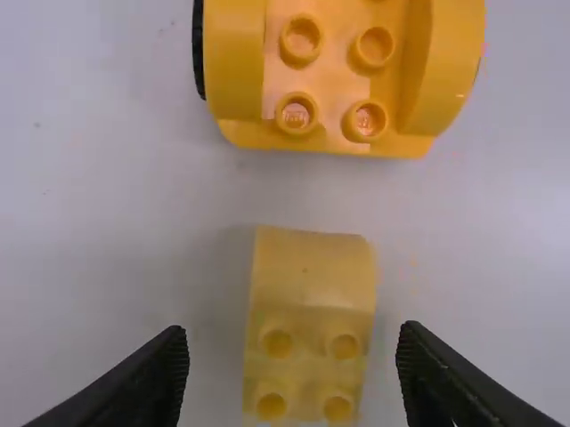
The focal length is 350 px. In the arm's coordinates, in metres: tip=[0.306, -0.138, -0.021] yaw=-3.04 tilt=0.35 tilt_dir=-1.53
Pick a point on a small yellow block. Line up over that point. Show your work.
Small yellow block: at (307, 302)
Spot straight below the gripper: (294, 342)
Offset right in the image ≈ 0.003 m
Offset up in the image ≈ 0.016 m
Image right, in the arm's axes = (cos(yaw), sin(yaw)) = (cos(-3.04), sin(-3.04)) = (-0.995, -0.101)
Image up, in the arm's axes = (-sin(yaw), cos(yaw)) = (0.101, -0.995)
Move = offset right × image right + offset up × image up = 0.003 × (-0.995, -0.101) + 0.016 × (0.101, -0.995) = (-0.001, -0.016) m
Target = tip + move = (0.306, -0.138) + (-0.001, -0.016) = (0.305, -0.154) m
Length of the move = √((-0.001)² + (-0.016)²) = 0.016 m
Lined up already (within 0.02 m)? 0.016 < 0.02, so yes
